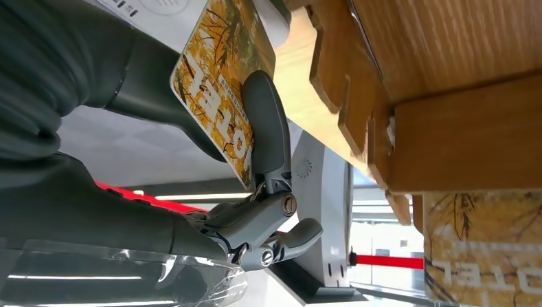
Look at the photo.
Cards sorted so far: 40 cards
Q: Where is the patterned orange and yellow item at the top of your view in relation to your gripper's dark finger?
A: Next to the dark finger
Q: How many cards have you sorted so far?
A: 40 cards
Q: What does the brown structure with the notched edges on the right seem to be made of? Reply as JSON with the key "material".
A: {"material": "wood"}
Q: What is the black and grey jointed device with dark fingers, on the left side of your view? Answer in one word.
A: Gripper
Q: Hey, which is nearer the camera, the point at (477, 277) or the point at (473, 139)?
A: The point at (477, 277).
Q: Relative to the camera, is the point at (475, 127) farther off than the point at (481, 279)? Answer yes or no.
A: Yes.
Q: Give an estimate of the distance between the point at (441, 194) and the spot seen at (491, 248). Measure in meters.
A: 0.028 m.
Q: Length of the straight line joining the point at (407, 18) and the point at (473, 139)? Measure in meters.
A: 0.061 m.
